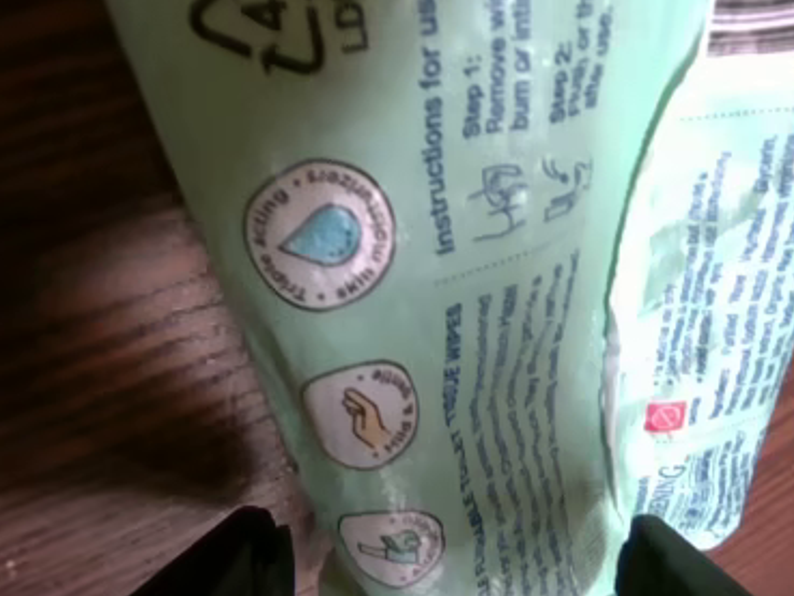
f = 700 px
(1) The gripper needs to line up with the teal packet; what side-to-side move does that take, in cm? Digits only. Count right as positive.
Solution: 0.7
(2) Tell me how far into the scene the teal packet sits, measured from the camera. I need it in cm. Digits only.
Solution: 6.1
